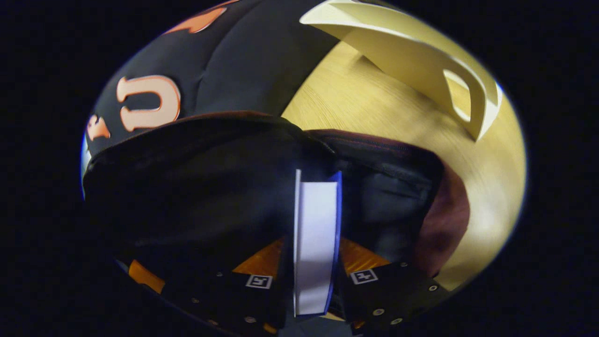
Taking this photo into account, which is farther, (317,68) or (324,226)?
(317,68)

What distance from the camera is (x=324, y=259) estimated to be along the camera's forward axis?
0.092 meters

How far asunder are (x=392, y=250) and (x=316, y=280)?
103 millimetres

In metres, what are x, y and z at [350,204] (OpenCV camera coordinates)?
(0.063, 0.046, 0.182)

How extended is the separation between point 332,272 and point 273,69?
1.610 ft

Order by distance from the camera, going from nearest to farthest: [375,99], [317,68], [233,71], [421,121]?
1. [421,121]
2. [375,99]
3. [233,71]
4. [317,68]

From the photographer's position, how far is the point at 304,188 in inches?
4.20

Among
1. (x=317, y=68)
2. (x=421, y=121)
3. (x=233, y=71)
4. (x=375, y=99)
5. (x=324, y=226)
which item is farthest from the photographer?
(x=317, y=68)

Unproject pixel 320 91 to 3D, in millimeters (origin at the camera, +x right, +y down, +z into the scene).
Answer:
(54, -247, 351)

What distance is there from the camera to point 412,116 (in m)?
0.160

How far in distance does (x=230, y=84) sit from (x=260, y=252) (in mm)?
451

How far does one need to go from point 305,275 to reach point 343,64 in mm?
455

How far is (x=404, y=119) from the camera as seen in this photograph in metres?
0.174

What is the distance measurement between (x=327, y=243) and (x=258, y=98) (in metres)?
0.480

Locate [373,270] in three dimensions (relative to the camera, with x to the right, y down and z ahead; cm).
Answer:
(4.3, 6.5, 6.4)

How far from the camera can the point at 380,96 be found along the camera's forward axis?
207 millimetres

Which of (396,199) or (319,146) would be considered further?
(319,146)

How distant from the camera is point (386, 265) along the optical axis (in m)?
0.065

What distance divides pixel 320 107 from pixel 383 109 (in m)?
0.179

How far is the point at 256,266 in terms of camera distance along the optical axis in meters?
0.079

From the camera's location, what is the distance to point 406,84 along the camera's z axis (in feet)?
0.515

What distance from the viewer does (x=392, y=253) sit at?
0.415ft

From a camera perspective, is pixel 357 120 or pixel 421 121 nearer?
pixel 421 121
